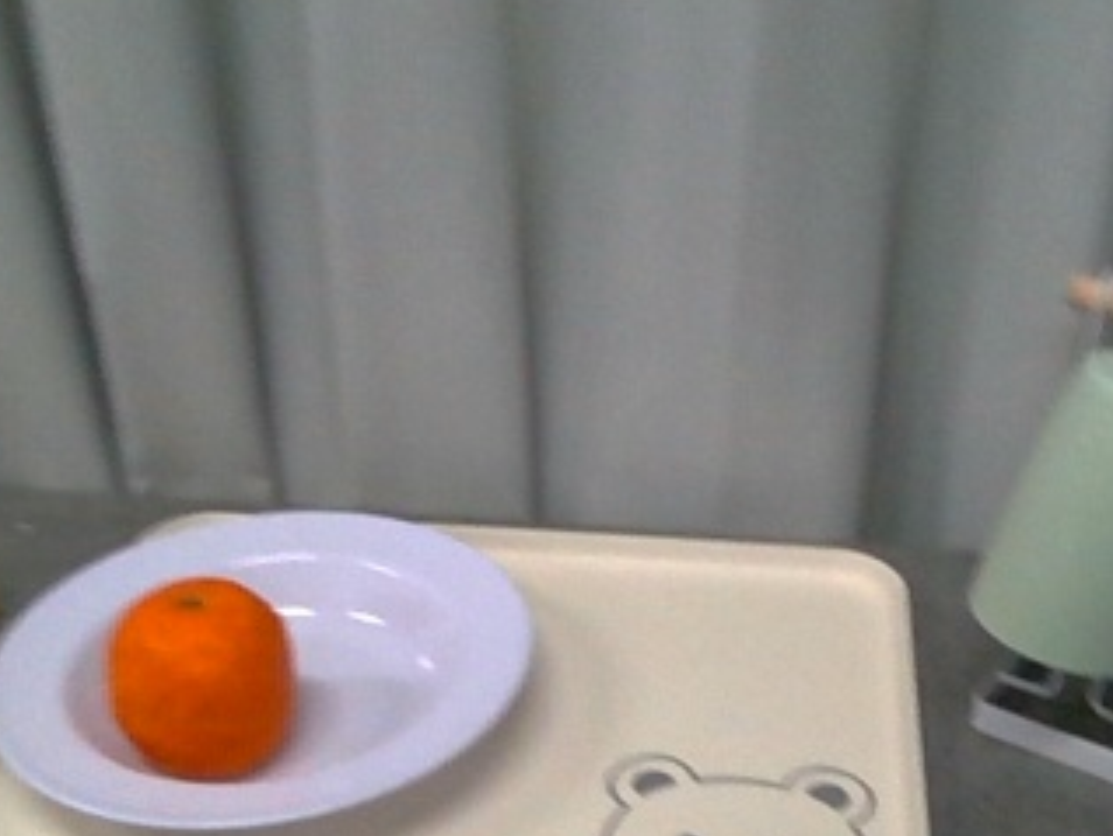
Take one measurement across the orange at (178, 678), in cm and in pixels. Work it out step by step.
Physical span: about 6.7 cm
Edge pixels: (110, 678), (292, 678)
Span in the image = 292 - 110 = 182 px
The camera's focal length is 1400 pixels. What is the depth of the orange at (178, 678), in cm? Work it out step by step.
Depth = focal length * physical span / span in the image = 1400 * 6.7 / 182 = 51.5 cm
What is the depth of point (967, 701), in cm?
61.4
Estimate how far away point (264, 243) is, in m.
0.691
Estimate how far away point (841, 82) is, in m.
0.616
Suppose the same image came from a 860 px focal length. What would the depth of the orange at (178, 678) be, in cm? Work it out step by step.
Depth = focal length * physical span / span in the image = 860 * 6.7 / 182 = 31.7 cm
